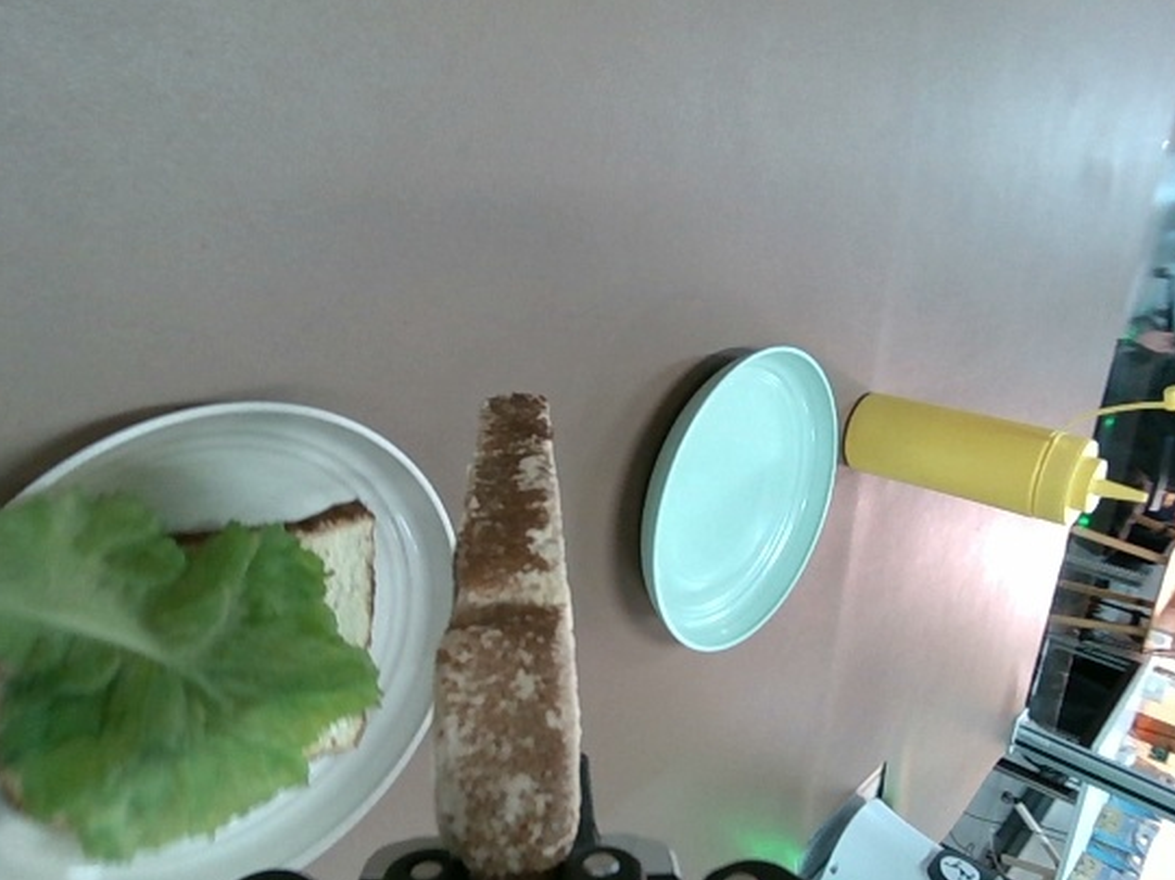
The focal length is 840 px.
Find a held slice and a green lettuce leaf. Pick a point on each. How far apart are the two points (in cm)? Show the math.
Held slice: at (511, 696), depth ≈ 11.5 cm
Green lettuce leaf: at (146, 672), depth ≈ 25.0 cm
Gap across the image ≈ 12.4 cm
Depth gap = 25.0 - 11.5 = 13.5 cm
Straight-line distance = sqrt(gap across the image^2 + depth gap^2) = sqrt(12.4^2 + 13.5^2) = 18.3 cm
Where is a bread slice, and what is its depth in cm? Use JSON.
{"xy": [339, 572], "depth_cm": 33.5}
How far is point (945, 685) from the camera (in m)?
1.046
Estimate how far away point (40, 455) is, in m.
0.261
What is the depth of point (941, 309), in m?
0.738
